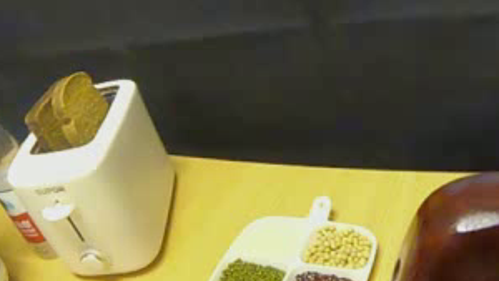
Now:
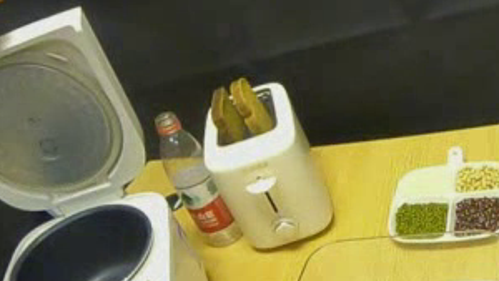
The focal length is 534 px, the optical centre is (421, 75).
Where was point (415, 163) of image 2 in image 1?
[273, 207]
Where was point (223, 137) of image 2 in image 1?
[39, 142]
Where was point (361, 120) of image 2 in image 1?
[243, 137]
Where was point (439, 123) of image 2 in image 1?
[333, 157]
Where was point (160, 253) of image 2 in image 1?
out of view
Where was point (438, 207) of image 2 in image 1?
[273, 274]
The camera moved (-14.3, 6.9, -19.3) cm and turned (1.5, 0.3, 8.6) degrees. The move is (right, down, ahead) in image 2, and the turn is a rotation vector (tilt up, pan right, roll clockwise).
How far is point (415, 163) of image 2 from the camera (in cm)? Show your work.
In image 1: (273, 207)
Lens distortion: too large to triangulate
Estimated depth ≈ 79.9 cm
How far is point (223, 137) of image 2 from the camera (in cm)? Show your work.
In image 1: (39, 142)
Lens distortion: too large to triangulate
Estimated depth ≈ 64.8 cm
